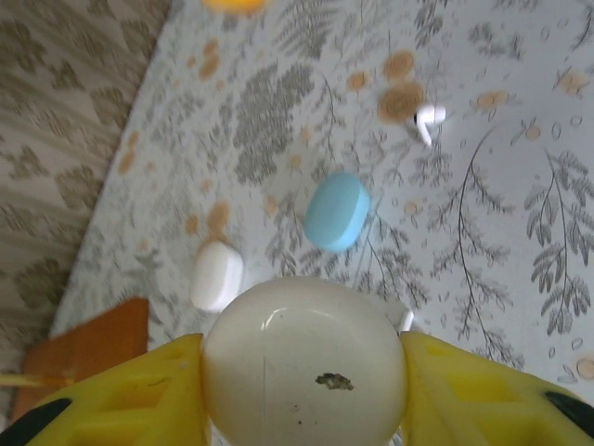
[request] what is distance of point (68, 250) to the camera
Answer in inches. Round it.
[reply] roughly 20 in
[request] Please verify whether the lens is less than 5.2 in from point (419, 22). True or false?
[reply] false
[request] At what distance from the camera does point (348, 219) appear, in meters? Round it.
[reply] roughly 0.25 m
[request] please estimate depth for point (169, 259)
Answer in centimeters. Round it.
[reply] roughly 39 cm
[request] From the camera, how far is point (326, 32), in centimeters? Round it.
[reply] roughly 38 cm
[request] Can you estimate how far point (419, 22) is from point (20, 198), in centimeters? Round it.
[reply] roughly 51 cm
